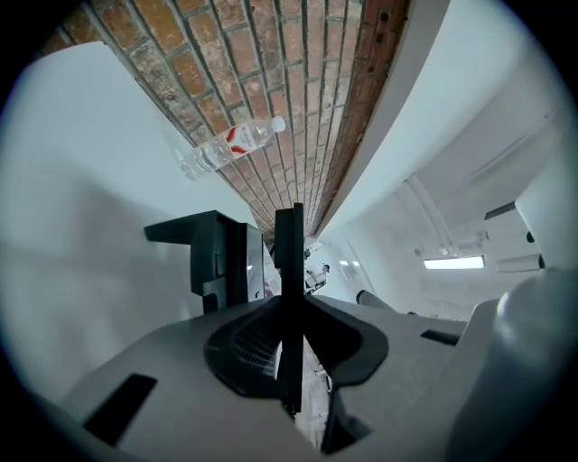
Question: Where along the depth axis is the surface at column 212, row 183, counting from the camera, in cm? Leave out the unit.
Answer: 37.2

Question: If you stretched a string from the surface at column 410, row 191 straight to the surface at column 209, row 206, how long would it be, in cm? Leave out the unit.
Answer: 257.5

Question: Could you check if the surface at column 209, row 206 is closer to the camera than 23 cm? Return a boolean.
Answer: false

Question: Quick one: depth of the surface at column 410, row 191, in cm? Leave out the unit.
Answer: 171.0

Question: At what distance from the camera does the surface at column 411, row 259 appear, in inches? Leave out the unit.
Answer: 98.4

